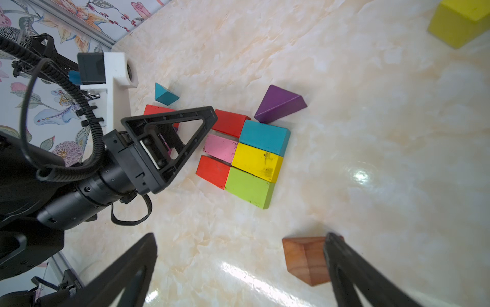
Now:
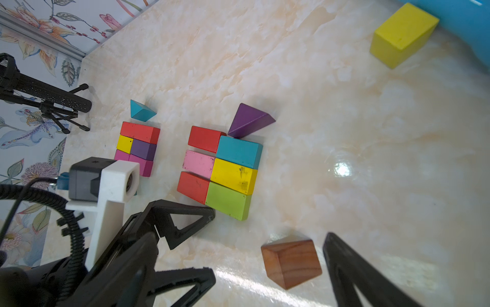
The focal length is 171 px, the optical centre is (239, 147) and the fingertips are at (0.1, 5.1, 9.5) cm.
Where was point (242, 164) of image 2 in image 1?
[267, 150]
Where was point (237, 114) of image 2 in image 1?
[266, 97]
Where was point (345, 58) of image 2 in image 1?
[395, 39]
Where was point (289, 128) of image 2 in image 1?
[322, 115]
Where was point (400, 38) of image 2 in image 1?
[474, 8]
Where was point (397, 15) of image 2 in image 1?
out of view
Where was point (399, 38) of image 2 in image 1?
[473, 7]
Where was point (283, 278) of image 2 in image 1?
[309, 273]
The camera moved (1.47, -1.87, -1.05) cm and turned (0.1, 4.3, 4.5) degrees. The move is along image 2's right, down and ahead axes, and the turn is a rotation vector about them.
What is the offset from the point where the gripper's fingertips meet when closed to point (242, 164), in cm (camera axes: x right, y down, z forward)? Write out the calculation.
Match in image 1: (267, 150)
Lens distortion: small
With the camera's turn undone = (267, 150) rotated by (-0.1, -4.3, -4.5) degrees = (254, 149)
Parallax in y = 149 - 164 = -15 px
Pixels from centre = 149 - 147 = 2 px
Depth = (focal length * move down - pixels from centre * move ahead) / parallax = (171 * (-1.87) - 2 * (-1.05)) / (-15) = (-319.77 - (-2.1)) / (-15) = -317.67 / (-15) = 21.2 cm
Right of the camera = (x - centre x) * depth / focal length = (242 - 239) * 21.2 / 171 = 0.4 cm
Down from the camera = (y - centre y) * depth / focal length = (164 - 147) * 21.2 / 171 = 2.1 cm
From the fingertips = (right, down, depth) - fingertips = (0.4, 2.1, 21.2) - (0.1, 5.1, 9.5) = (0.3, -3.0, 11.7) cm
Would the fingertips close on that exact spot? no
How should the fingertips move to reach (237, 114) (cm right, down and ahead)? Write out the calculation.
Match in image 1: (266, 97)
Lens distortion: small, but non-square pixels can throw off triangulation
Estimated depth ≈ 21.4 cm
Right of the camera ≈ -0.2 cm
Down from the camera ≈ -3.8 cm
From the fingertips = (right, down, depth) - fingertips = (-0.2, -3.8, 21.4) - (0.1, 5.1, 9.5) = (-0.3, -8.9, 11.9) cm
Would the fingertips close on that exact spot? no
